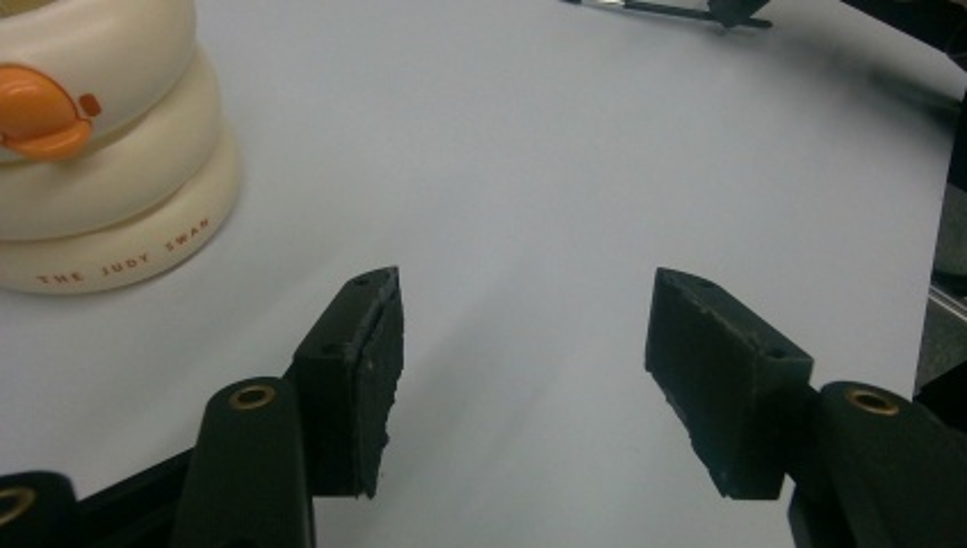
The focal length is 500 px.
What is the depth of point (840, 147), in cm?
32.7
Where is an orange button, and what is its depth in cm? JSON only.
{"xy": [44, 131], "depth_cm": 11.7}
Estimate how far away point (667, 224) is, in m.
0.26
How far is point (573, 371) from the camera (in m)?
0.20
